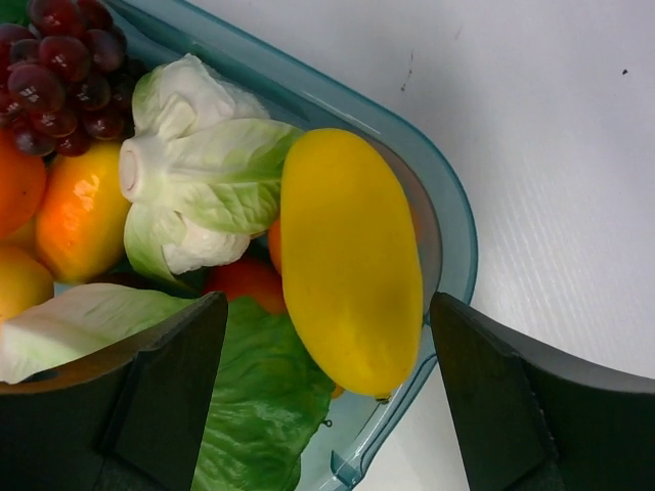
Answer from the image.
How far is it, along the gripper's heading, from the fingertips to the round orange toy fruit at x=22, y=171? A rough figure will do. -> 9 centimeters
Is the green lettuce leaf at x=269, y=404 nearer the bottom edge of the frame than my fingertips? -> yep
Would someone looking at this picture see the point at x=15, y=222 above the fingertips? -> yep
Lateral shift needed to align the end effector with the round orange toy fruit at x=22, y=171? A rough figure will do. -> 16 centimeters to the left
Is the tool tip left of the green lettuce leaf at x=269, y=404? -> nope
